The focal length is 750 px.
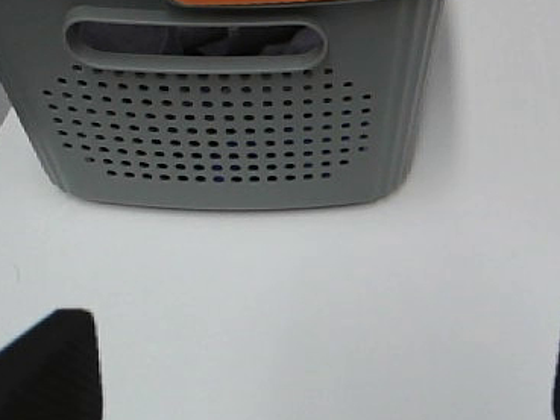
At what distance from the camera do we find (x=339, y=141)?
406 millimetres

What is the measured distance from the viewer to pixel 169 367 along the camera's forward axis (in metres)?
0.40

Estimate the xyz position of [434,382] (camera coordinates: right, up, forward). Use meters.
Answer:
(0.080, -0.089, 0.389)

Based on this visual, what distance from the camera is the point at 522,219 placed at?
453 millimetres

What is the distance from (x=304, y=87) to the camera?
37.3 centimetres

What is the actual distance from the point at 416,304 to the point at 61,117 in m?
0.22

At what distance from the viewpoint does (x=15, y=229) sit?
18.19 inches

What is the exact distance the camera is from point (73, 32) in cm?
35.3

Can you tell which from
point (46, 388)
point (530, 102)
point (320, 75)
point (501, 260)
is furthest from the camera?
point (530, 102)

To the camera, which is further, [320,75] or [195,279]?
[195,279]

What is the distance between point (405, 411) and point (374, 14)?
196mm

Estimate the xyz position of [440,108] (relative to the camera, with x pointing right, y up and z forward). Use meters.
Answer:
(0.113, 0.071, 0.516)

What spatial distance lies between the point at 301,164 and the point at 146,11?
0.13 m

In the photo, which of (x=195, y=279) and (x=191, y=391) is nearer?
(x=191, y=391)

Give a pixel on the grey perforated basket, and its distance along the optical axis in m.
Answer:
[240,120], 0.389 m

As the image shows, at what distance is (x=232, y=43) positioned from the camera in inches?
14.11

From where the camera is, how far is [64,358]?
108 mm

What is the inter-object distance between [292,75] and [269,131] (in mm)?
46
